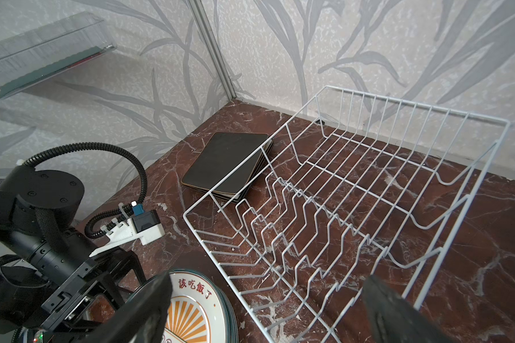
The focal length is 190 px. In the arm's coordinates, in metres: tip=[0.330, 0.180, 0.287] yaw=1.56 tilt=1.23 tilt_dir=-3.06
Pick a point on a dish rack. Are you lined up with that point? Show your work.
Dish rack: pixel (356, 203)
Where the gripper would land if lowered straight down: (310, 338)
Error right in the picture ≈ 0.130 m
Error up in the picture ≈ 0.202 m
Picture right, in the arm's axes = (cos(yaw), sin(yaw)) = (cos(1.56), sin(1.56)) = (0.011, 1.000)
Picture up, in the arm's axes = (-sin(yaw), cos(yaw)) = (-1.000, 0.011)
Move = error right * picture right + error up * picture up = 0.130 * (0.011, 1.000) + 0.202 * (-1.000, 0.011) = (-0.201, 0.132) m
Goal = tip + move = (0.330, 0.180) + (-0.201, 0.132) = (0.129, 0.312) m
Distance to move = sqrt((-0.201)^2 + 0.132^2) = 0.240 m
Lined up (within 0.02 m)? 0.240 >= 0.02, so no
